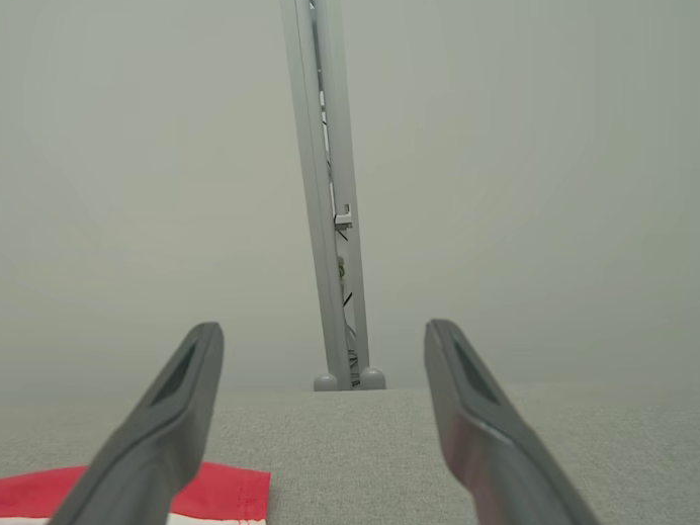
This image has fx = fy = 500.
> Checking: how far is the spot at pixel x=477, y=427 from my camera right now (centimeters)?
It's 8 cm away.
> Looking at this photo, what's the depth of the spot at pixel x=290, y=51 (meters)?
Around 0.65 m.
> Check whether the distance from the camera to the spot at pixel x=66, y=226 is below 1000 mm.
yes
